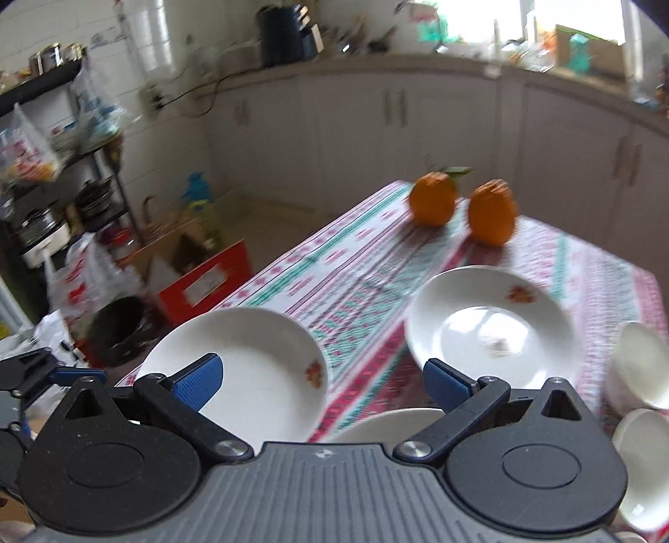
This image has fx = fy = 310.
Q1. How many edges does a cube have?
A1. A cube has twelve edges.

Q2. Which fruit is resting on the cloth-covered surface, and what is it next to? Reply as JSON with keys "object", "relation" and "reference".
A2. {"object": "orange with a green leaf", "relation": "next to", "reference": "another orange"}

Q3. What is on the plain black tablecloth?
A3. It's patterned and multicoloured, with dishes and oranges on it.

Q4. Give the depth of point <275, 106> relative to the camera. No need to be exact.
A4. around 126 cm

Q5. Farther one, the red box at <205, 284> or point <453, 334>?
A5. the red box at <205, 284>

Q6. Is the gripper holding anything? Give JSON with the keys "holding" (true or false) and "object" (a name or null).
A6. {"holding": false, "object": null}

